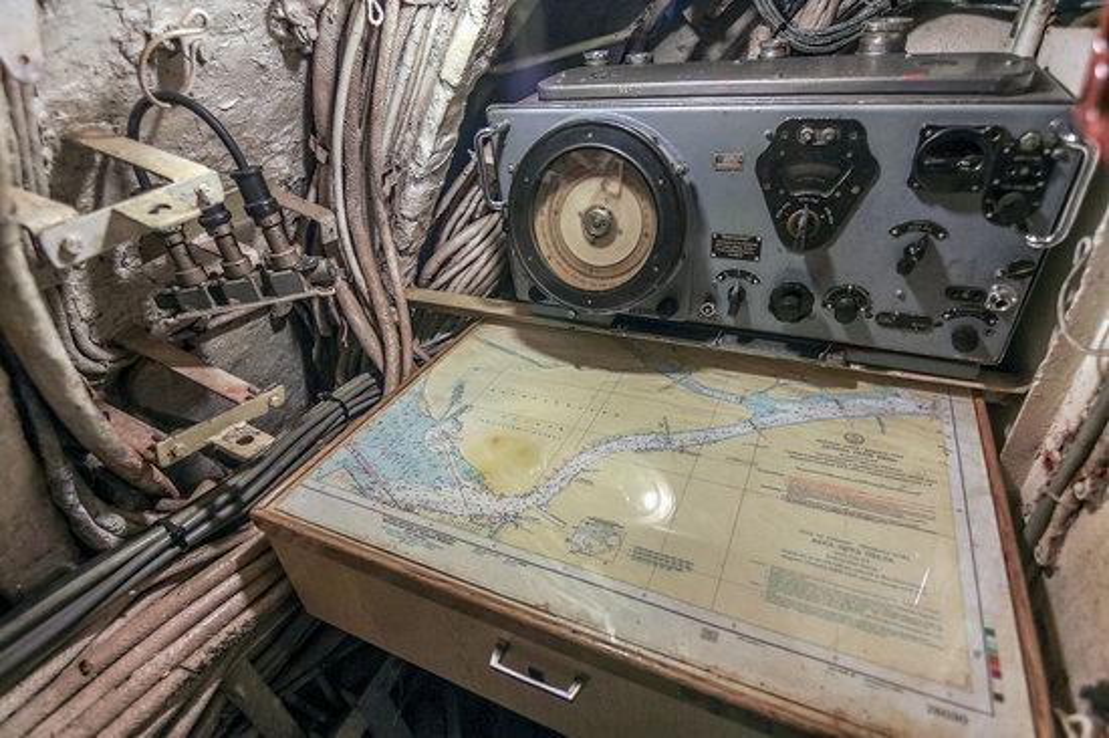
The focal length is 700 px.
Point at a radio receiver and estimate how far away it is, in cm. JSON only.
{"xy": [791, 194], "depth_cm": 69.3}
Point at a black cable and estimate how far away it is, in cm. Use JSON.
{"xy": [192, 109], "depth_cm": 65.5}
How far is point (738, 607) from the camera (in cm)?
54.4
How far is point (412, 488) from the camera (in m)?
0.68
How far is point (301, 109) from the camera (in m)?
0.85
